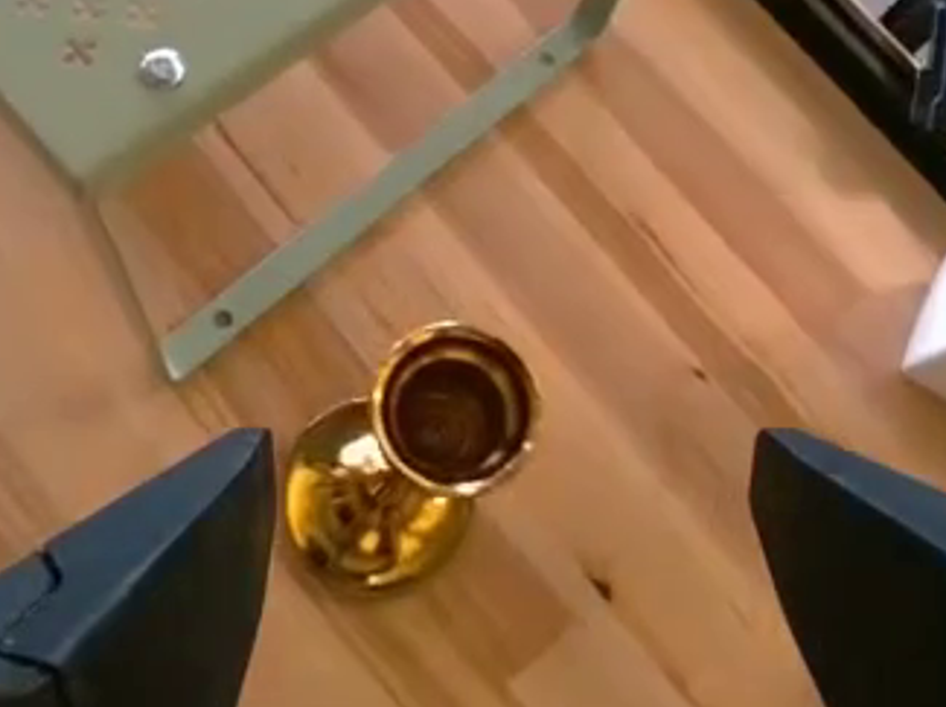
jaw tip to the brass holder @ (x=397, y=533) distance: 216 millimeters
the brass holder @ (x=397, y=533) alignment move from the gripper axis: left 26 millimeters / down 129 millimeters
